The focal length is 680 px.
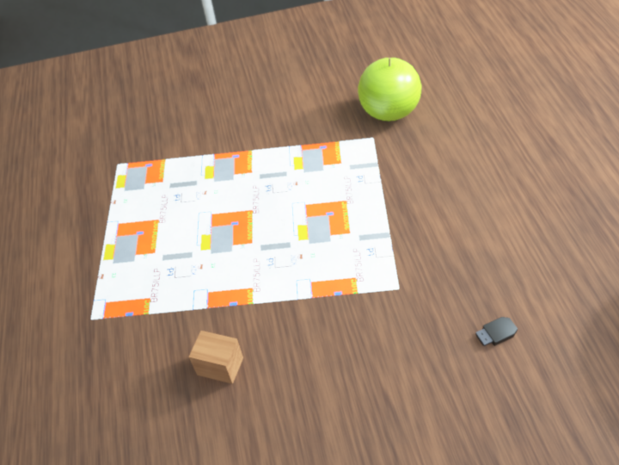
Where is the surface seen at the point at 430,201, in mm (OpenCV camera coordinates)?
(127, -33, 710)

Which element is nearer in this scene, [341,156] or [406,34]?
[341,156]

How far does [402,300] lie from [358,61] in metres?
0.37

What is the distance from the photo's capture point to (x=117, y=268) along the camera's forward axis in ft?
2.27

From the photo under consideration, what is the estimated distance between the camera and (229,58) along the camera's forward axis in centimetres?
89.7

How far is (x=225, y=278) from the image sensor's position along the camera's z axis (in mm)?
670

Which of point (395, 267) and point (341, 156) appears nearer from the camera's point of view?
point (395, 267)

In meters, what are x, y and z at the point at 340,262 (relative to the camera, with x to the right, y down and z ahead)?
(0.031, 0.029, 0.670)

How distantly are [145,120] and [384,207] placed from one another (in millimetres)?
326

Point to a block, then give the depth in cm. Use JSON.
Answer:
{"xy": [216, 356], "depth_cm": 57.8}

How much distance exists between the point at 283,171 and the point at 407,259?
0.597ft

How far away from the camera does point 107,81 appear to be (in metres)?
0.89

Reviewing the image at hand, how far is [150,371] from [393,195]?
0.30 meters

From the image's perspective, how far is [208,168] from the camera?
77.0 centimetres

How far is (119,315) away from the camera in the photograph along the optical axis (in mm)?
654

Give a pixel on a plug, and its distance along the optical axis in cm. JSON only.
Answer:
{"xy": [497, 331], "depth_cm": 59.8}

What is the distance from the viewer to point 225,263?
2.236ft

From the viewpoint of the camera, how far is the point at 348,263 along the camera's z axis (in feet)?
2.19

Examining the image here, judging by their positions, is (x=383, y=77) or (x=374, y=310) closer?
(x=374, y=310)
